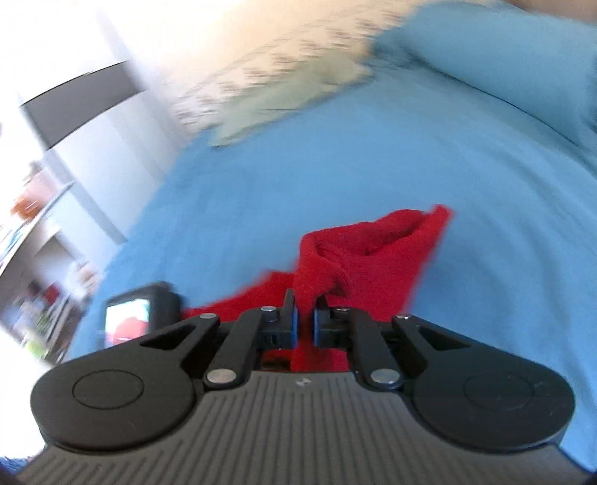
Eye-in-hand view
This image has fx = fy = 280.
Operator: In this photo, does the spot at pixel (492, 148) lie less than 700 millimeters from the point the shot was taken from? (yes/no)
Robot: Yes
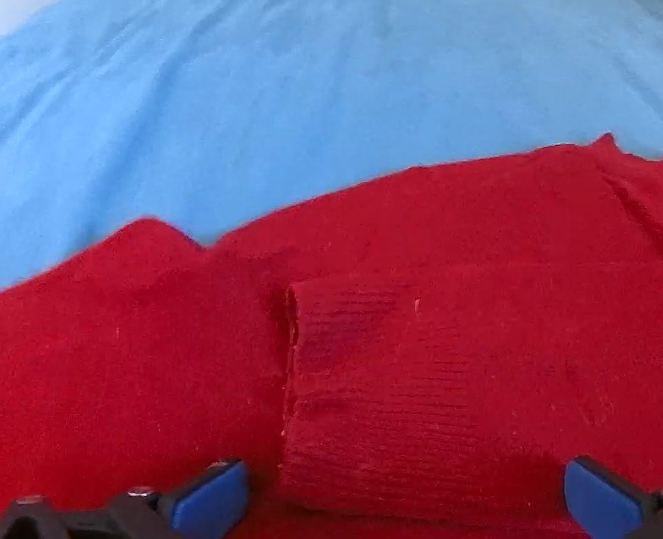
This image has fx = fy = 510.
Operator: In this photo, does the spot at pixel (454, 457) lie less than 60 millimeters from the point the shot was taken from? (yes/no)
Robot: No
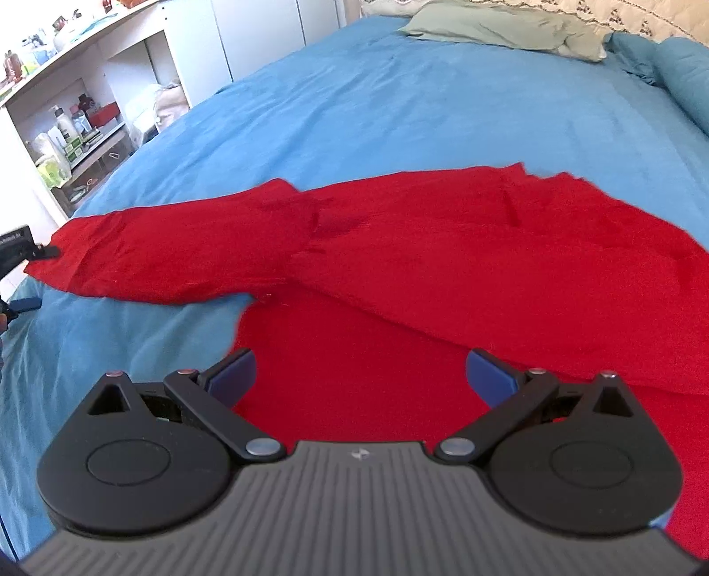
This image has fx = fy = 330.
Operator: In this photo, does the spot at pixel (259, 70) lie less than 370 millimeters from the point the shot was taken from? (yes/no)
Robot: No
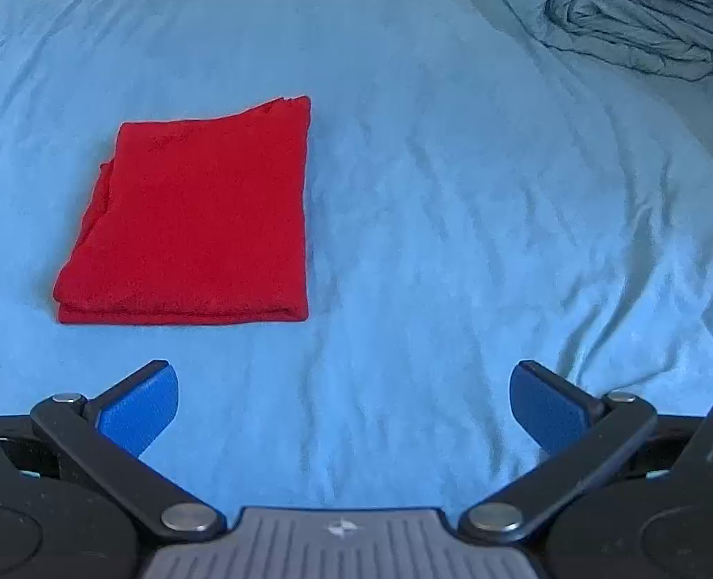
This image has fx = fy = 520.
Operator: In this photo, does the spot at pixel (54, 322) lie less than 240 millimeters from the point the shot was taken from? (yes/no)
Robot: No
